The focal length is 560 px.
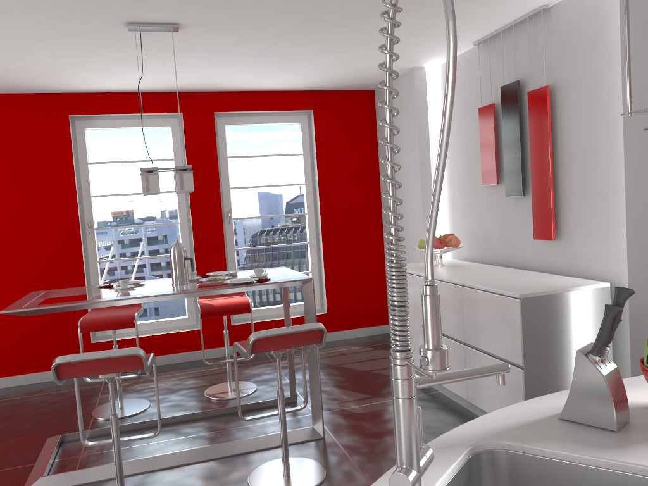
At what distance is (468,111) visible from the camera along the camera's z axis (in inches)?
181

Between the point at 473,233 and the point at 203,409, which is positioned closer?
the point at 203,409

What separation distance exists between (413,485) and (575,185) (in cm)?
306

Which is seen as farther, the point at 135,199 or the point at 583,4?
the point at 135,199

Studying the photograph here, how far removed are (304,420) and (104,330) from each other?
1561 millimetres

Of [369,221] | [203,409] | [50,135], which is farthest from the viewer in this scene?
[369,221]

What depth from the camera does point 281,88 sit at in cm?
551

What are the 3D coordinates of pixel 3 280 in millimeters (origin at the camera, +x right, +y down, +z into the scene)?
(-2851, 335, 4991)

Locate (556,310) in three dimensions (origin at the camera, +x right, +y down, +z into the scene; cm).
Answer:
(129, 37, 312)

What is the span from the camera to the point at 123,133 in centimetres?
534

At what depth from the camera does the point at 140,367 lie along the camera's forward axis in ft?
8.52

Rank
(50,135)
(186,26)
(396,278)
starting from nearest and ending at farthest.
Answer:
1. (396,278)
2. (186,26)
3. (50,135)

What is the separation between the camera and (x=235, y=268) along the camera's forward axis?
569 centimetres

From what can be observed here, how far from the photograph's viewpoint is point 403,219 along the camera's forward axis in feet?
18.1

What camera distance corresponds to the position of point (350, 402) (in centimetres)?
406

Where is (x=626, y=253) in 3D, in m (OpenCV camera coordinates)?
(1.71, 0.06, 3.18)

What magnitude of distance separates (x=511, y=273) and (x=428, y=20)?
1.79m

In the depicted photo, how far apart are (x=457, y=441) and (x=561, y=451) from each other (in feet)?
0.72

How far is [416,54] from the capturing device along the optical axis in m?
4.57

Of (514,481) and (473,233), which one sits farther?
(473,233)

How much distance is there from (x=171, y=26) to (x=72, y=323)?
3.03m

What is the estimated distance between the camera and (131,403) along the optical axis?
433 centimetres

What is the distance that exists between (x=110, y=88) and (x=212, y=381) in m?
2.74
